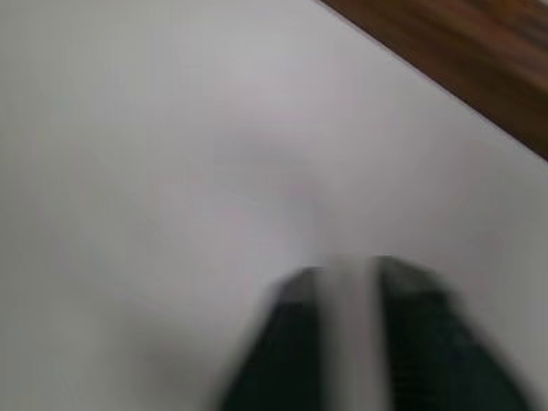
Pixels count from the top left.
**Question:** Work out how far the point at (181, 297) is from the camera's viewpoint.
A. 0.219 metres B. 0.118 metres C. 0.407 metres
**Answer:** B

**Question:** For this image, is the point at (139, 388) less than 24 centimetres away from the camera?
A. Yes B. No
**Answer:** A

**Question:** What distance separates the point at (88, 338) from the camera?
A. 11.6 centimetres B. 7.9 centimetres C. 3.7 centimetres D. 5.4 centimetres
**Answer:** A

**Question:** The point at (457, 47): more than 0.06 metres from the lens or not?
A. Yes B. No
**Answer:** A

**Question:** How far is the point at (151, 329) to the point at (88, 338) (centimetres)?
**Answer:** 1.4 centimetres

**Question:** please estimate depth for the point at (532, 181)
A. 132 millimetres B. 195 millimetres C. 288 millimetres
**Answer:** A

